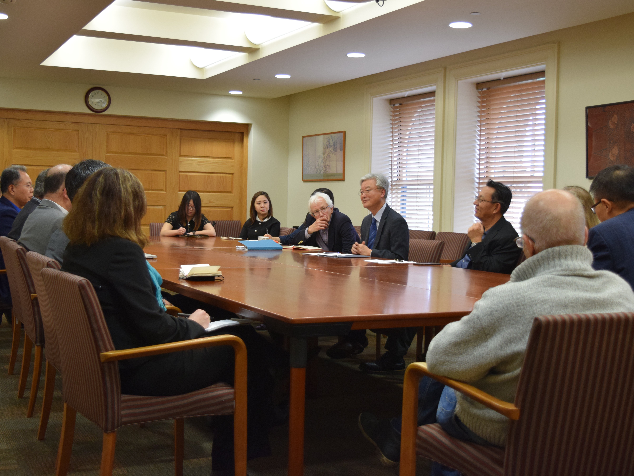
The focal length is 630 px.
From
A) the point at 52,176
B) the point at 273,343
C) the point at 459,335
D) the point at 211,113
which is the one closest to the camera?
the point at 459,335

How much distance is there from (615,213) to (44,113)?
25.4ft

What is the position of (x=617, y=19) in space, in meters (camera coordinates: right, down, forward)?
(2.45, -1.78, 5.17)

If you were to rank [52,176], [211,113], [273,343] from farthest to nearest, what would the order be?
[211,113] > [52,176] > [273,343]

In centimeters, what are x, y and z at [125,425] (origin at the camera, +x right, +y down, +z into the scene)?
(-60, 59, 200)

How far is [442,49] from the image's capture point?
242 inches

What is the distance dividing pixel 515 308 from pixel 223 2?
4.33 metres

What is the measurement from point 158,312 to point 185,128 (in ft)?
25.1

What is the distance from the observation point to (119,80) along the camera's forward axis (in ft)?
27.0

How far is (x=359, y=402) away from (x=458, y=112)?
160 inches

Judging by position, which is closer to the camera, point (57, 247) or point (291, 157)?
point (57, 247)

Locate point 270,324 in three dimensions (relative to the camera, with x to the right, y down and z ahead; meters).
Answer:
(-0.16, 0.29, 2.16)

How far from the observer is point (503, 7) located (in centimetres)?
480

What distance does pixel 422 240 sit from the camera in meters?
4.86

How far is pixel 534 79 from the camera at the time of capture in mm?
6071

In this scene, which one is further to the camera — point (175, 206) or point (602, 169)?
point (175, 206)

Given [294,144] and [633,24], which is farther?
[294,144]

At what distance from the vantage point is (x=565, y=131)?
5602mm

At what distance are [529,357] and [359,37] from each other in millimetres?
4863

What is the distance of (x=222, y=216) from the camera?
955cm

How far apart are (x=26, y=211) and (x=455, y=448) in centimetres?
348

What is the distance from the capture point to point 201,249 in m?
5.03

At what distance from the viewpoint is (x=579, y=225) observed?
1611 millimetres
